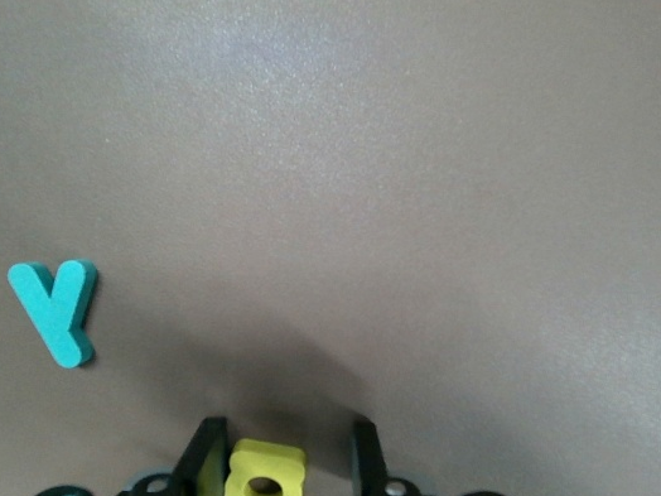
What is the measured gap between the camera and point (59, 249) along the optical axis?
0.490ft

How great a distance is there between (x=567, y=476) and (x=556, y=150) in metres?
0.103

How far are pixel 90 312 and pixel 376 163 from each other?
100mm

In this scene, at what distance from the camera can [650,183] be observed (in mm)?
150

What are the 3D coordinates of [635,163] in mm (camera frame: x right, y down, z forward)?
(92, -26, 150)

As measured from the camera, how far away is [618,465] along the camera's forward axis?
0.154 meters

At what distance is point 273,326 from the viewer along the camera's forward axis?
0.496 ft

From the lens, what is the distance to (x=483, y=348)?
152 mm

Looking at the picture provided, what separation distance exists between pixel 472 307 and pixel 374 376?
0.038 metres

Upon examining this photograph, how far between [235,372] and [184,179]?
0.062 meters

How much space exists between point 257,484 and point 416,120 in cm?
12.4

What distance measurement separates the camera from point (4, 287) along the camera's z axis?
0.150m

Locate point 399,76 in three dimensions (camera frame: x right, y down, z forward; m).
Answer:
(0.020, -0.051, 0.148)

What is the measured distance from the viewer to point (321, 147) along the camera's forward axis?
0.149m

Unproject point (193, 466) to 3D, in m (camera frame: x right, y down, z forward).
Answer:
(-0.036, 0.058, 0.126)

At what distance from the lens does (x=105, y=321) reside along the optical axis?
151 millimetres

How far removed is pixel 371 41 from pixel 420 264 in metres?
0.068

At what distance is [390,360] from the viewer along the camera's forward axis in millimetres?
152
